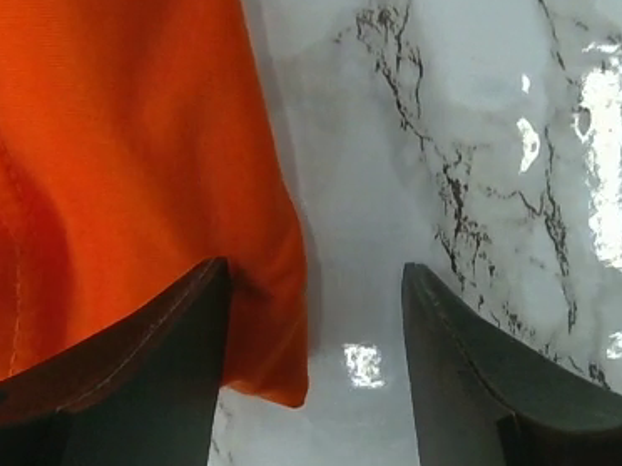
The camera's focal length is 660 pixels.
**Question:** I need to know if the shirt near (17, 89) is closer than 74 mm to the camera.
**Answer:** no

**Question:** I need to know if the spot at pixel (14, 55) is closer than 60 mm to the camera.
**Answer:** no

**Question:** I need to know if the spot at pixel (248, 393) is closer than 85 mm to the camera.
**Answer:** no

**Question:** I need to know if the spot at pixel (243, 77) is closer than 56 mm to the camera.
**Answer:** no

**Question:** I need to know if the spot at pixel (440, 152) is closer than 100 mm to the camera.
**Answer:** no

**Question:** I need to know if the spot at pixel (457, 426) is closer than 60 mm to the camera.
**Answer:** no

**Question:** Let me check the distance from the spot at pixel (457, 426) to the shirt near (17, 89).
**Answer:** 110 mm

